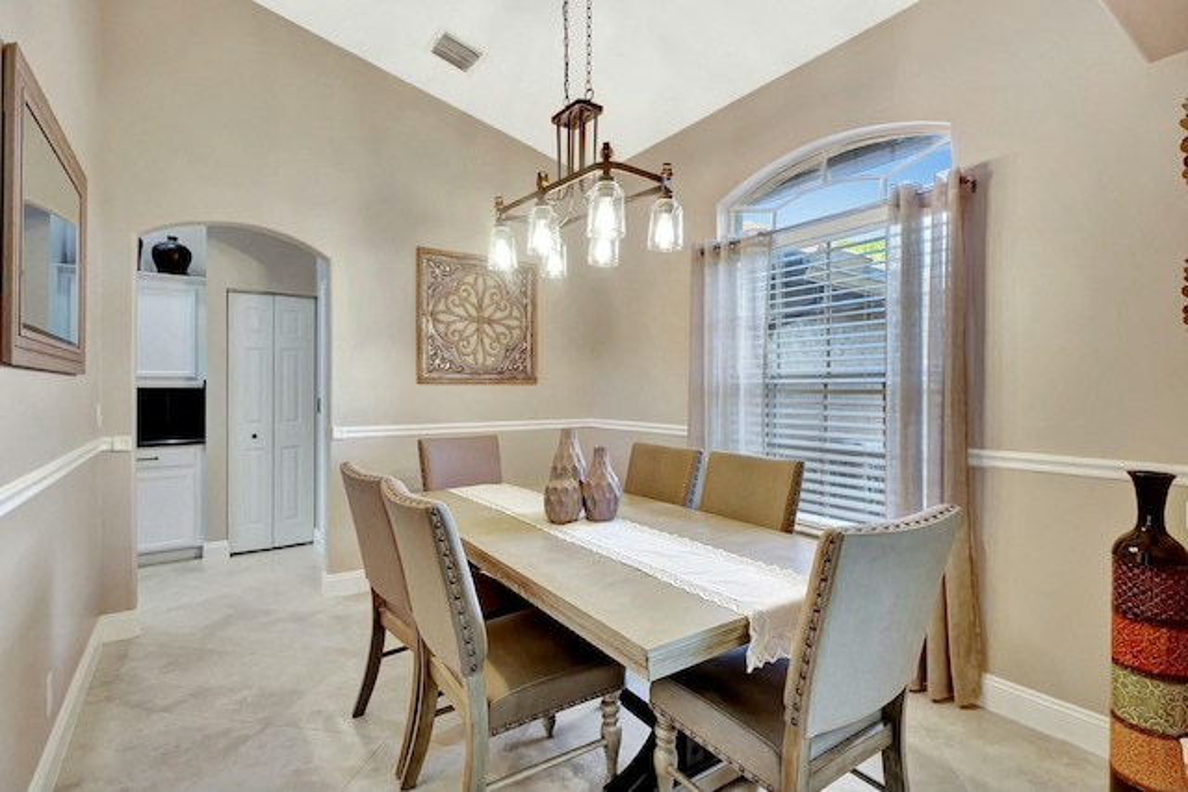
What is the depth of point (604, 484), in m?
2.207
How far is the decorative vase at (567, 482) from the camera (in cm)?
220.1
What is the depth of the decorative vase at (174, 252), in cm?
447.3
